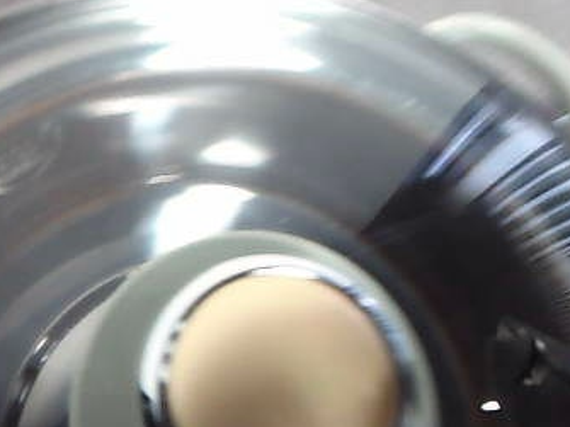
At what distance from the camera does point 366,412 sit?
0.440 feet

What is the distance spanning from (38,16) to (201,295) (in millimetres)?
113

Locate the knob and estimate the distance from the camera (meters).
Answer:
[278, 404], 0.131 meters

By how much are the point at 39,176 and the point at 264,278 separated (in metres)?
0.095

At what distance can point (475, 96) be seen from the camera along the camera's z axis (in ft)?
0.738

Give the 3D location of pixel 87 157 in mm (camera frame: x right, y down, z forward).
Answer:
(-55, -16, 212)

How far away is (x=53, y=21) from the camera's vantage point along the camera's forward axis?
209 millimetres

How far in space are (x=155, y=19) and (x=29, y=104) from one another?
0.140ft

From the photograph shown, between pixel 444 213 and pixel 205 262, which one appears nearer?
pixel 205 262

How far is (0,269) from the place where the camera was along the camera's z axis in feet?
0.670

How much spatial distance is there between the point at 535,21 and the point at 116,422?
0.344 m

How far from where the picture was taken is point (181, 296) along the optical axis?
140mm

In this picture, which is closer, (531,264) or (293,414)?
(293,414)

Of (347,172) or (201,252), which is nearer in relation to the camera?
(201,252)

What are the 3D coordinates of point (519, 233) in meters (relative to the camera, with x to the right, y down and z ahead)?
(0.066, 0.006, 0.222)

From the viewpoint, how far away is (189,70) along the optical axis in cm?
21.7

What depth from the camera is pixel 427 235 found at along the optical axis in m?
0.227

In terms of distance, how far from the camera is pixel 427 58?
0.743 feet
